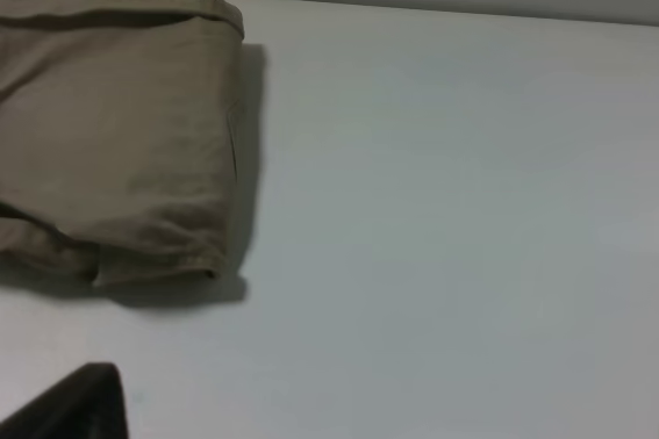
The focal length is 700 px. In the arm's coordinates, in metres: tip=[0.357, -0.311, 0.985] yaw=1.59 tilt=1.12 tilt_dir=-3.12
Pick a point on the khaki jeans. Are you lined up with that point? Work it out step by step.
Khaki jeans: at (116, 132)
Spot straight below the gripper: below the picture
Error right in the picture ≈ -0.178 m
Error up in the picture ≈ 0.314 m
Picture right, in the arm's axes = (cos(yaw), sin(yaw)) = (cos(1.59), sin(1.59)) = (-0.019, 1.000)
Picture up, in the arm's axes = (-sin(yaw), cos(yaw)) = (-1.000, -0.019)
Move = error right × picture right + error up × picture up = -0.178 × (-0.019, 1.000) + 0.314 × (-1.000, -0.019) = (-0.311, -0.184) m
Target = tip + move = (0.357, -0.311) + (-0.311, -0.184) = (0.046, -0.495) m
Distance to move = √((-0.311)² + (-0.184)²) = 0.361 m
Lined up (within 0.02 m)? 0.361 ≥ 0.02, so no
